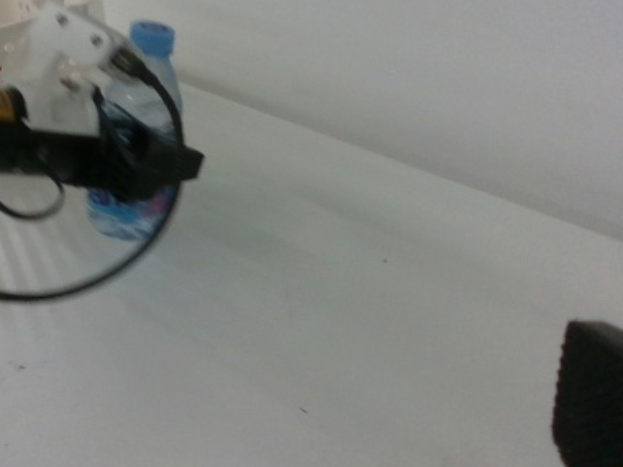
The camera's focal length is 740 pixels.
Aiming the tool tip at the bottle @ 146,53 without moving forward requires 7 cm to the left and 0 cm up.
